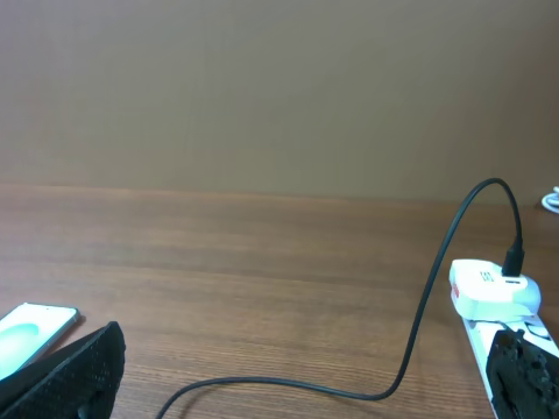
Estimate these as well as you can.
A string stretched from pixel x=47, y=170 to pixel x=558, y=284 would measure 817 mm.
Of pixel x=510, y=399 and pixel x=61, y=341, the more remote from the camera is pixel x=61, y=341.
Relative to the camera, pixel x=47, y=170 sits at a depth of 716 mm.
Pixel x=250, y=125 has a depth from the camera of 612 mm.
